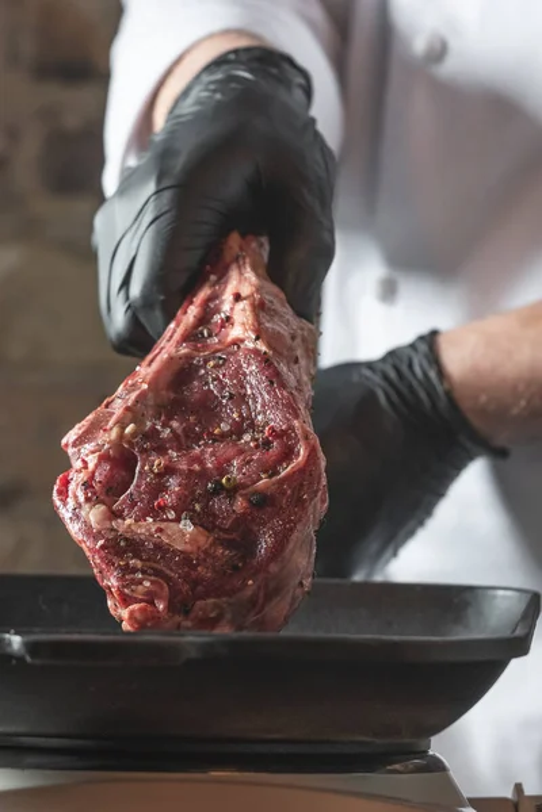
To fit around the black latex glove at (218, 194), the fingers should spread 12 centimetres.
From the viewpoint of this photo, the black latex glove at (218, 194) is 95 centimetres away.
